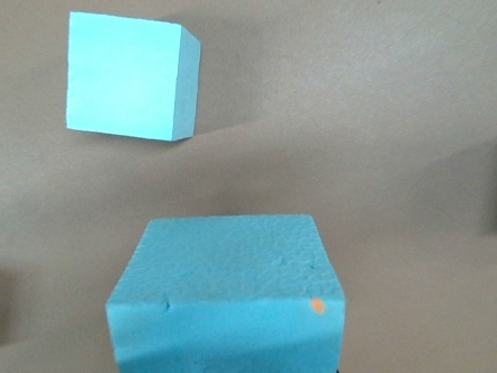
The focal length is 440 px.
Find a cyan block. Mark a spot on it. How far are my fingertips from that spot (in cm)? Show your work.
Where the fingertips would meet: pixel (237, 353), depth ≈ 16.4 cm
Cyan block: pixel (226, 305), depth ≈ 10.6 cm
Forward = object depth - fingertip depth = 10.6 - 16.4 = -5.8 cm
Right of the fingertips ≈ 0.1 cm
Down from the fingertips ≈ -3.3 cm
Distance = √(forward² + right² + down²) = √((-5.8)² + 0.1² + (-3.3)²) = 6.7 cm
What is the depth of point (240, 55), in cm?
28.2
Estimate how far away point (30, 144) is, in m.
0.300
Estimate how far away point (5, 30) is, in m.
0.288
